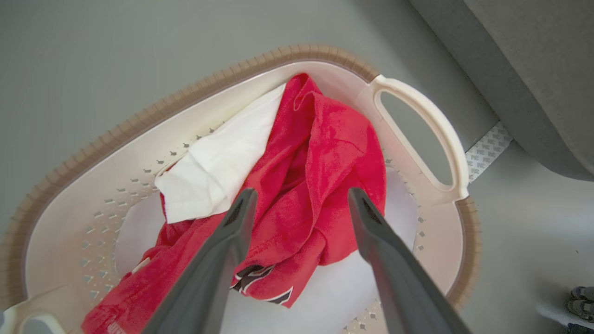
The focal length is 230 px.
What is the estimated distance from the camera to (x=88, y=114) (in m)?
0.299

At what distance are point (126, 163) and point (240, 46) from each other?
263 millimetres

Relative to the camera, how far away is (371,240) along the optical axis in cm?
7.8

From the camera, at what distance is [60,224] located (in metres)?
0.154

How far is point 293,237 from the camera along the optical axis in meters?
0.176

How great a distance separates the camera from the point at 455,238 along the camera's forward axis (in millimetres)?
170

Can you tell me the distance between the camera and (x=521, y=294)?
0.329 m

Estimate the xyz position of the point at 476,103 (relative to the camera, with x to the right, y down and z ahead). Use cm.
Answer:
(30.4, -12.4, 37.8)

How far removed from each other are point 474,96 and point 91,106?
1.954 feet

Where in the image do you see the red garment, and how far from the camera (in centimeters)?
(325, 153), 16.4 centimeters

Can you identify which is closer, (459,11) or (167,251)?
(167,251)

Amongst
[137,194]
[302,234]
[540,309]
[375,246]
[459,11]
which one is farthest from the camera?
[540,309]

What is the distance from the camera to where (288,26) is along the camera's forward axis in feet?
1.189

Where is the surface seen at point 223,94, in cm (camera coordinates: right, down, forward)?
(-5.8, -6.3, 17.4)

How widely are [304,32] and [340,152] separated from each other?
0.960ft

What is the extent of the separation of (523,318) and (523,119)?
29.9 centimetres

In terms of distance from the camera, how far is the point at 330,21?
1.227 ft

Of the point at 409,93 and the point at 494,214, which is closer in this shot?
the point at 409,93

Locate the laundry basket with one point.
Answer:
(420, 109)
